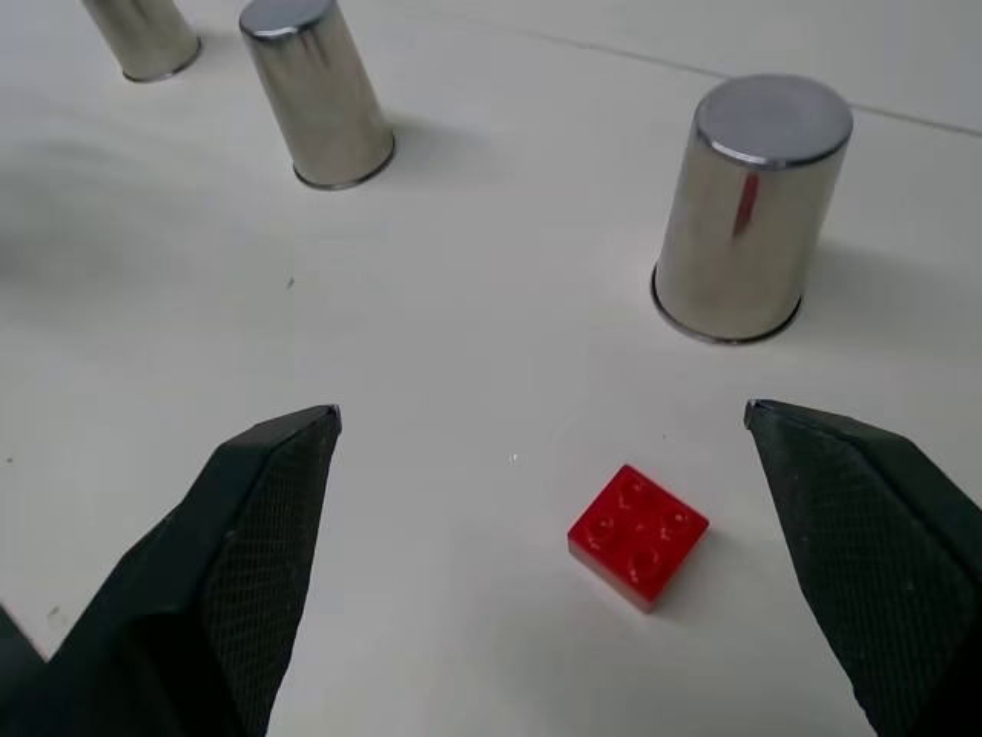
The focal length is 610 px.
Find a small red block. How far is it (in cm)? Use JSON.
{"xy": [640, 535], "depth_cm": 17.6}
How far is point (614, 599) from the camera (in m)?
0.18
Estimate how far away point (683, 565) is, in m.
0.18
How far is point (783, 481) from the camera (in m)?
0.09
